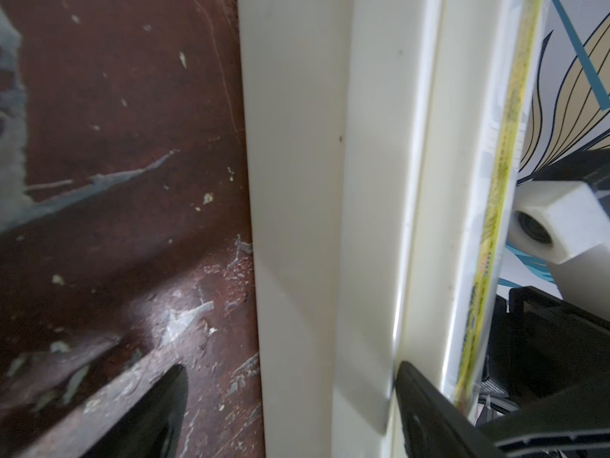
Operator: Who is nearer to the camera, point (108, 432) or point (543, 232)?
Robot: point (108, 432)
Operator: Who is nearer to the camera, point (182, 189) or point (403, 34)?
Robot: point (403, 34)
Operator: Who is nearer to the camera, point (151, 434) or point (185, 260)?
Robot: point (151, 434)
